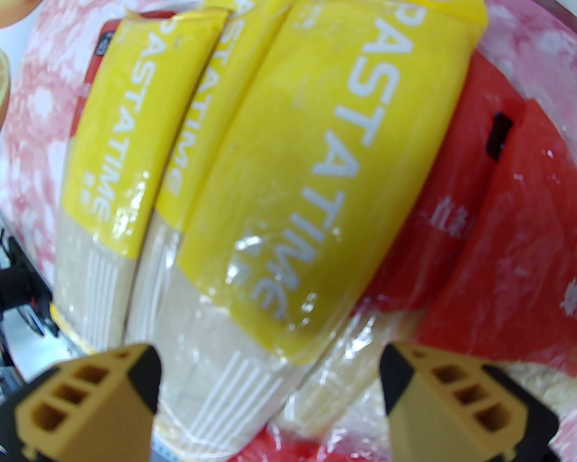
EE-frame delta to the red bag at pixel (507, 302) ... right by 83 mm; up by 22 mm; back by 3 mm
